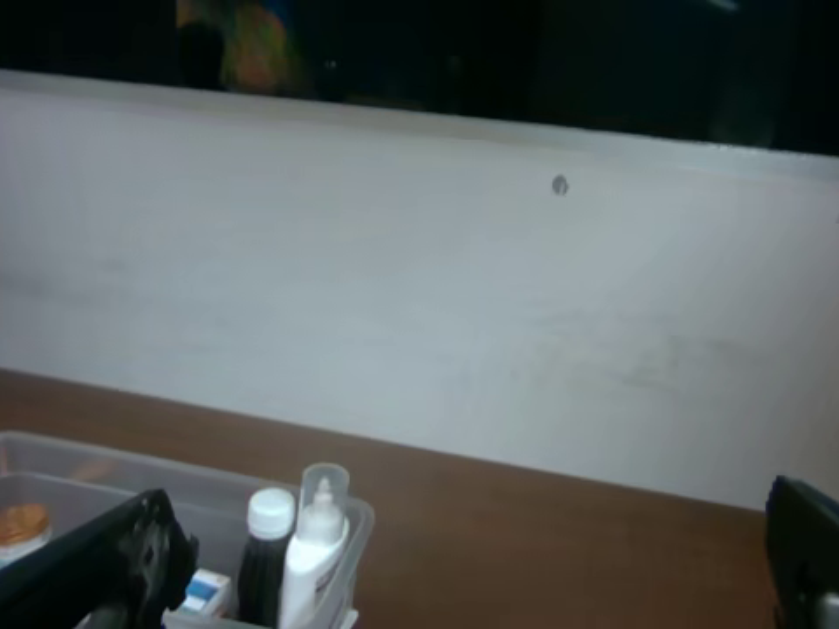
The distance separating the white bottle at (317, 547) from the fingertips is 12in.
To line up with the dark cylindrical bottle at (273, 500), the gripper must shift left.
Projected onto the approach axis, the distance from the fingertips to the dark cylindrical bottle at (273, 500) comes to 9in.
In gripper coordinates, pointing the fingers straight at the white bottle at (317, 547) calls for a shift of 3in to the left and 9in down.
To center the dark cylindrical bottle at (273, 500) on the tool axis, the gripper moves 5in to the left and 8in down.
